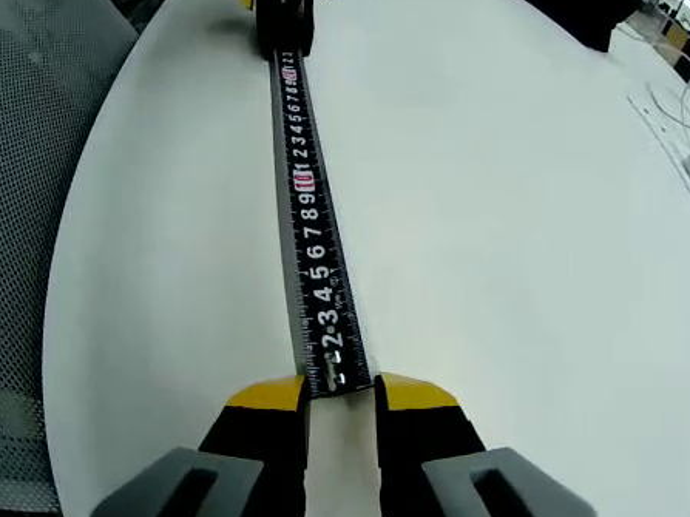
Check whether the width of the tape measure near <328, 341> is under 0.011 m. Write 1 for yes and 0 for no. 0
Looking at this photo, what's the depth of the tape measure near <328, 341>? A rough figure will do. Roughly 13 cm.
